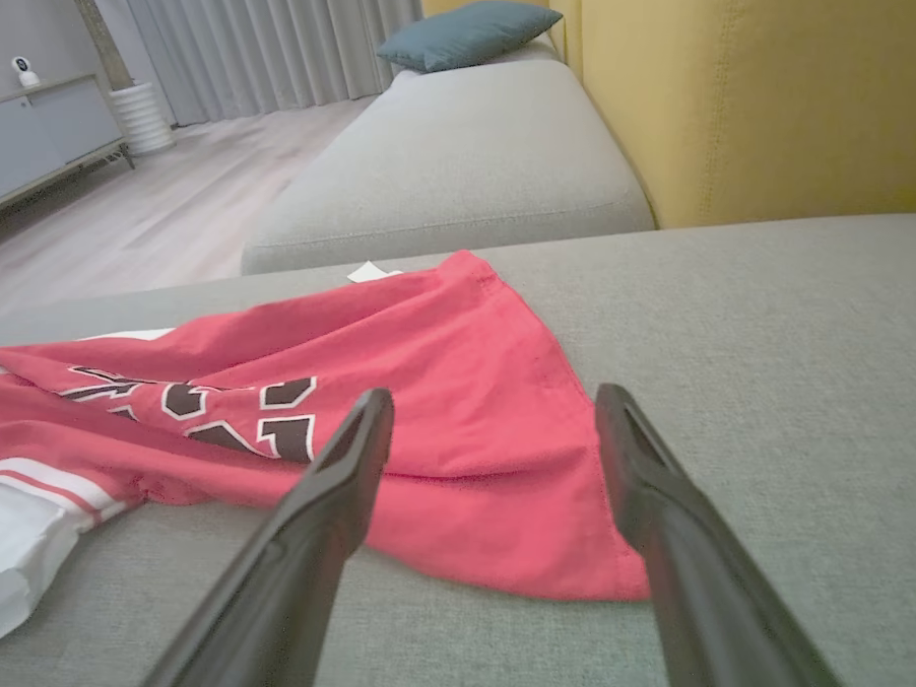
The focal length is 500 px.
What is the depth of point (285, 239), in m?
0.65
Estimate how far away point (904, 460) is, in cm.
21.8
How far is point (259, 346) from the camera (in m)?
0.32
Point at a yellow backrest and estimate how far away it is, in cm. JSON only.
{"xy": [798, 79], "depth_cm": 45.1}
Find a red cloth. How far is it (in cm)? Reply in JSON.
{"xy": [67, 419], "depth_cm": 27.5}
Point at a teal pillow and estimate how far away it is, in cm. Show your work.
Pixel: (465, 36)
Opposite edges: (392, 61), (548, 8)
Apparent span = √((548 − 392)² + (61 − 8)²) = 165 px
Physical span ≈ 51.9 cm
Distance = focal length × physical span ÷ apparent span = 500 × 51.9 ÷ 165 = 157.3 cm
